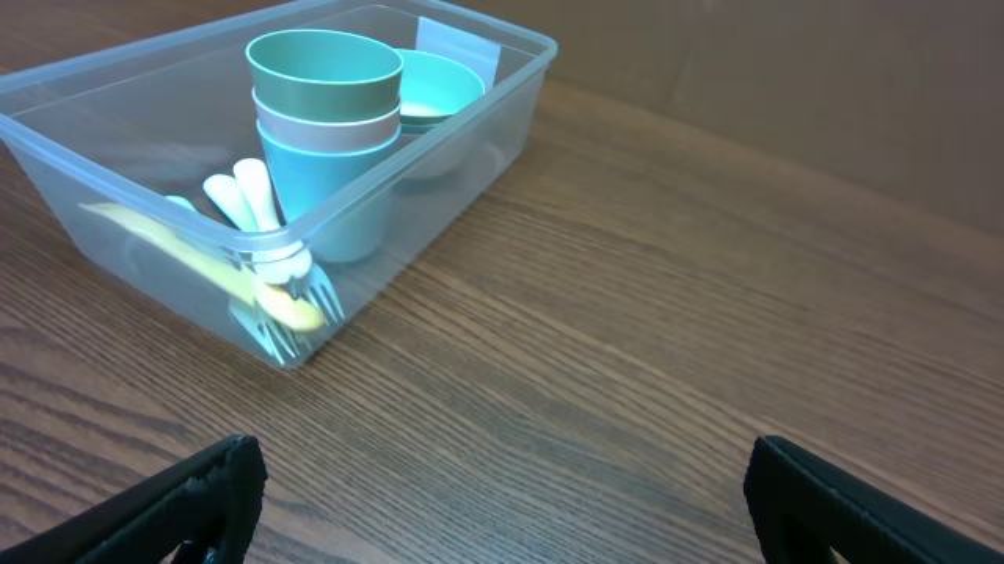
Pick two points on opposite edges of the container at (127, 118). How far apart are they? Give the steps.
True span ≈ 30.9 cm
Edges: (74, 240), (530, 122)
Span in the image = √((530 - 74)² + (240 - 122)²) = 471 px
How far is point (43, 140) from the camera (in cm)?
21.3
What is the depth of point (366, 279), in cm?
28.9
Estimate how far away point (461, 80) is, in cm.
42.4
